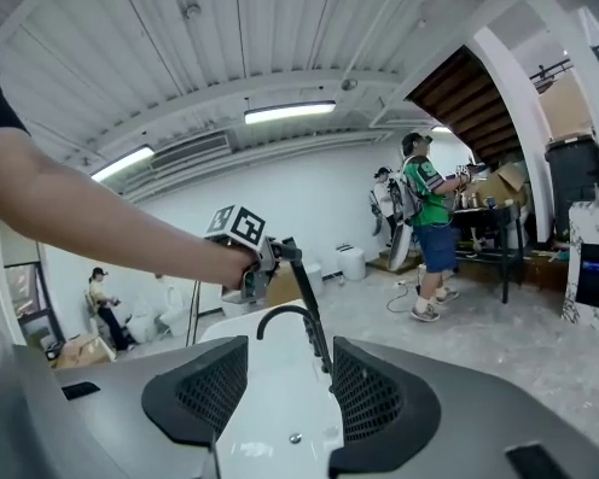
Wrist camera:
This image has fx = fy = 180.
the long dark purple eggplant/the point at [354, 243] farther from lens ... Not in view
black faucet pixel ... [278, 313]
